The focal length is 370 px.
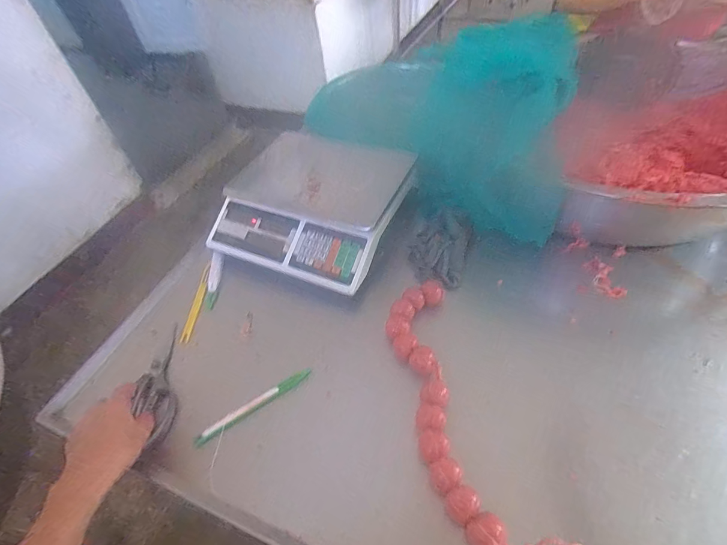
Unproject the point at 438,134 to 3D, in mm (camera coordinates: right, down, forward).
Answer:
(147, -272, 735)

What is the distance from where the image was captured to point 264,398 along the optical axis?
53.1 centimetres

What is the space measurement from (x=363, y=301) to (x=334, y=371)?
13.3cm

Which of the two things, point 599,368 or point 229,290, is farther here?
point 229,290

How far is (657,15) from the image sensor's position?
0.843 metres

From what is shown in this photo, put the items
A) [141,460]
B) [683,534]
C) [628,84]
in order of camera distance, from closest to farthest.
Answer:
[683,534], [141,460], [628,84]

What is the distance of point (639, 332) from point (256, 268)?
1.995 feet

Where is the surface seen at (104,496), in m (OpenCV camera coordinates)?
(-0.274, 0.236, 0.395)

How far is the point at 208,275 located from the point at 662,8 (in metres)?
1.127

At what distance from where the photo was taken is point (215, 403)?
542 mm

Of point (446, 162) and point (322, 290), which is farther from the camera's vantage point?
point (446, 162)

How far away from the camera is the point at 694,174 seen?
1.845ft

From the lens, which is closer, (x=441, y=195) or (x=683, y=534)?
(x=683, y=534)

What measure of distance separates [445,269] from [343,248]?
17.9cm

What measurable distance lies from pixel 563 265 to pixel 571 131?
24.1cm

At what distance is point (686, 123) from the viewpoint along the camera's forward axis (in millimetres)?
753

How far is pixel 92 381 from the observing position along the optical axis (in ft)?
1.884

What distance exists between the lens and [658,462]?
1.470 feet

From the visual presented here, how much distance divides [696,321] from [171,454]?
0.760 metres

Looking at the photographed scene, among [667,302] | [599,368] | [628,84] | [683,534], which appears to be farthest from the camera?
[628,84]

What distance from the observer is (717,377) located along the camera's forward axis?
19.37 inches

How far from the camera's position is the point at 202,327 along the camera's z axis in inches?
24.55

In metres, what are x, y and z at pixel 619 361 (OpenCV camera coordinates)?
(0.356, 0.124, 0.521)
